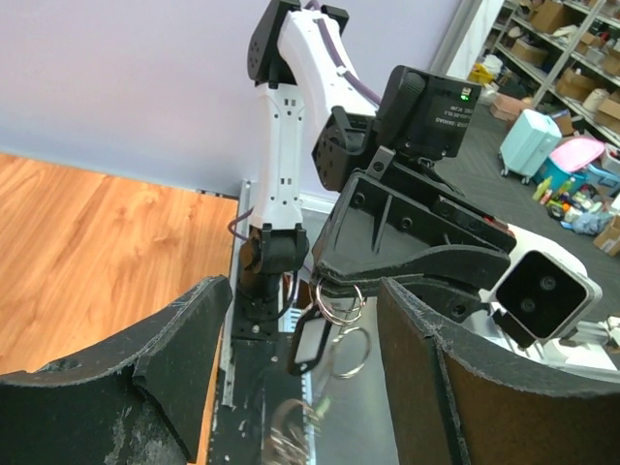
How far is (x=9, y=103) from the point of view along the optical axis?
769mm

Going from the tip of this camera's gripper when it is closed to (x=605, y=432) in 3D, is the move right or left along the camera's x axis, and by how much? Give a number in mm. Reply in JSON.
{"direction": "right", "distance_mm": 35}

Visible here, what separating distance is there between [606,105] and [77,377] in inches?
191.48

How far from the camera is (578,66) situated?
4.241 meters

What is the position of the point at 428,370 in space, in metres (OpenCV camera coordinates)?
(0.025, 0.029, 0.089)

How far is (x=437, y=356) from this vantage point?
8.7 cm

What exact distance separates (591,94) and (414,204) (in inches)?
191.84

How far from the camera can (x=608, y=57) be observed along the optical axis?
12.851ft

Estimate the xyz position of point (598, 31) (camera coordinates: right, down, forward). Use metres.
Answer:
(2.802, -1.956, 4.103)

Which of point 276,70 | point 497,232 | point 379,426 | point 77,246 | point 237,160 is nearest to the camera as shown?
point 497,232

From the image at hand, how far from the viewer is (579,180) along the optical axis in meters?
3.400

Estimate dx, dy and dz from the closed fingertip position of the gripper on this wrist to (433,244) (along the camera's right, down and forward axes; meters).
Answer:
(0.073, -0.012, 0.087)

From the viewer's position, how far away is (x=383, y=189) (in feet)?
0.752

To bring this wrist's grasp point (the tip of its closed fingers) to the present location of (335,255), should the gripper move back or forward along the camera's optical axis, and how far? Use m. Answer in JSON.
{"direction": "forward", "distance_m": 0.034}

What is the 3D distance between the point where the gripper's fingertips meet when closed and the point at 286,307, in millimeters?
523

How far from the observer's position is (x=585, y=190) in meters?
3.384

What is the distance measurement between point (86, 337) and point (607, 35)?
5121 mm

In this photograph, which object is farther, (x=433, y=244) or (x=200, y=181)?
(x=200, y=181)

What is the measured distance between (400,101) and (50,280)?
0.553m

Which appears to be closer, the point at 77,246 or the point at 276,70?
the point at 276,70

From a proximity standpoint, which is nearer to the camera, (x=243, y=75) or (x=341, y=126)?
(x=341, y=126)

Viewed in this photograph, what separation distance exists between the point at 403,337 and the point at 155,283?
0.595 metres

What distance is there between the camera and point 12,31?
69.3 cm

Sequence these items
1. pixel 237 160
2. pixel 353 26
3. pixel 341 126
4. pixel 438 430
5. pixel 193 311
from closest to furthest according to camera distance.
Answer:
pixel 438 430
pixel 193 311
pixel 341 126
pixel 353 26
pixel 237 160

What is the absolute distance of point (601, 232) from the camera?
3167 millimetres

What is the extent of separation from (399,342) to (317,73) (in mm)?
359

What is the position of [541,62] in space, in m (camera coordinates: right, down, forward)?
(2.505, -1.845, 4.570)
